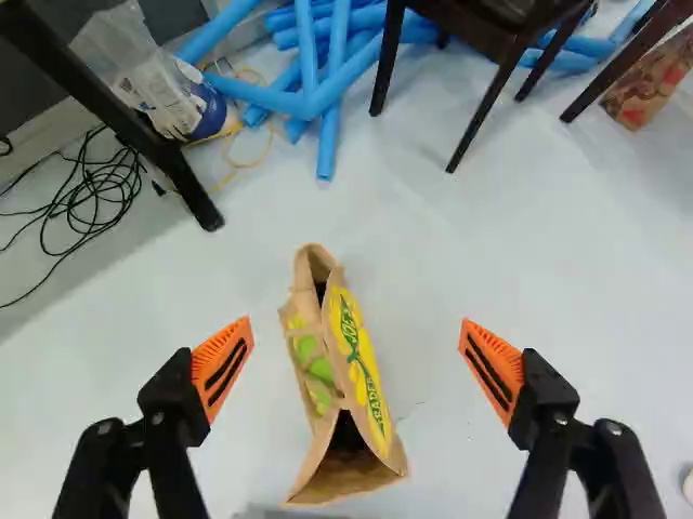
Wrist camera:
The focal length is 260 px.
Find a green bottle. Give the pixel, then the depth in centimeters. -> I'd need a view that shows the green bottle, and this one doesn't.
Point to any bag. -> 343,377
